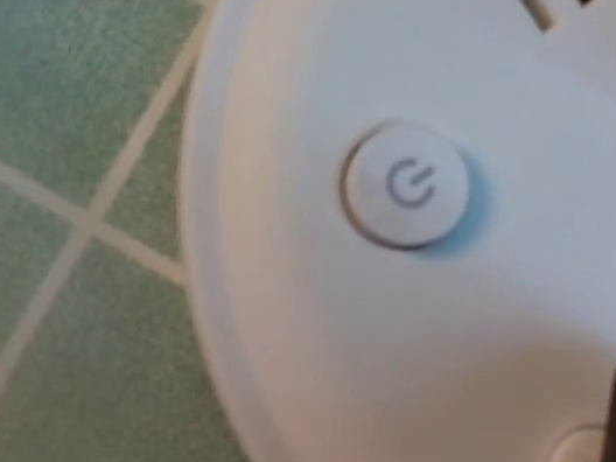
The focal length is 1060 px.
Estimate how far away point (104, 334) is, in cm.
15.4
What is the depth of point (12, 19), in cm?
15.8
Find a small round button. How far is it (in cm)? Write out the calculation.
Location: (405, 186)
Edge pixels: (350, 159), (463, 215)
Apparent span = √((463 − 350)² + (215 − 159)²) = 126 px
True span ≈ 1.5 cm
Distance = focal length × true span ÷ apparent span = 1060 × 1.5 ÷ 126 = 12.6 cm
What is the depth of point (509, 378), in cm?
12.8
